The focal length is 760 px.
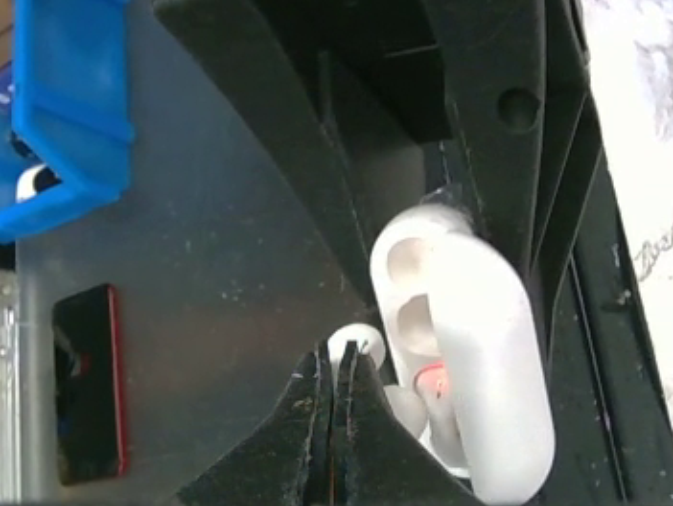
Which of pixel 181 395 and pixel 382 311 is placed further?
pixel 181 395

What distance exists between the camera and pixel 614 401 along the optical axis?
40.1 cm

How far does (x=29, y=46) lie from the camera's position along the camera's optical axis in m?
0.58

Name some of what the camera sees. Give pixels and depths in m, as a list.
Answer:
- open case (480,359): 0.145 m

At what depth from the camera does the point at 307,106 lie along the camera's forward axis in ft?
0.52

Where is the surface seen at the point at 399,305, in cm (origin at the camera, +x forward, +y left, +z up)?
(17.0, -1.4, -1.2)

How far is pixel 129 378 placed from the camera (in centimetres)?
61.1

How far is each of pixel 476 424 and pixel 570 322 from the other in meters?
0.29

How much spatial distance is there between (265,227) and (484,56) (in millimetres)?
425

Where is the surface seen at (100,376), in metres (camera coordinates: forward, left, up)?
(0.628, 0.194, -0.102)

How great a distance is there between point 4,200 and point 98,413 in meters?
0.22

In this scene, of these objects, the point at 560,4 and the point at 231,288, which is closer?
the point at 560,4

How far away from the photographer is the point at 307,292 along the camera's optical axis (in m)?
0.52

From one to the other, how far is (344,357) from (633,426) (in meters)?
0.31

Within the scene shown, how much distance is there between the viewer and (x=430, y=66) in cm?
18.1

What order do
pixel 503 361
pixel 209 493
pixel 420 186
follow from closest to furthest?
pixel 209 493, pixel 503 361, pixel 420 186

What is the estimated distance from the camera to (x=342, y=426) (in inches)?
3.96

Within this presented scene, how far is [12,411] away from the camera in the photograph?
0.69 metres
